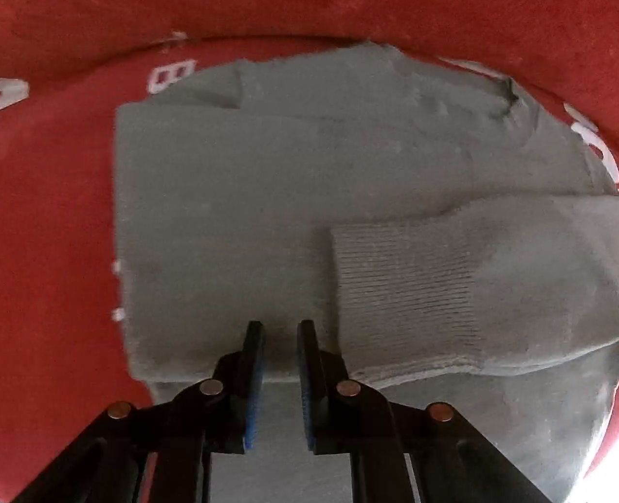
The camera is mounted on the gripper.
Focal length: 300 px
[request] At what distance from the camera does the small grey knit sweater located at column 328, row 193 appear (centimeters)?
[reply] 15.8 cm.
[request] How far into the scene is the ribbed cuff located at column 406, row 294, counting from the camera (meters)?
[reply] 0.142 m.
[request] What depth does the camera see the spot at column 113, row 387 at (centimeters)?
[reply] 14.1 cm.
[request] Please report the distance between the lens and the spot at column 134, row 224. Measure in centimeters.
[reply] 13.7 cm.
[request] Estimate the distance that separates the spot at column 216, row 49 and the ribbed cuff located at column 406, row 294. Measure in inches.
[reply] 7.9 in.
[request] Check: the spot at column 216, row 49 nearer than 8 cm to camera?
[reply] No.
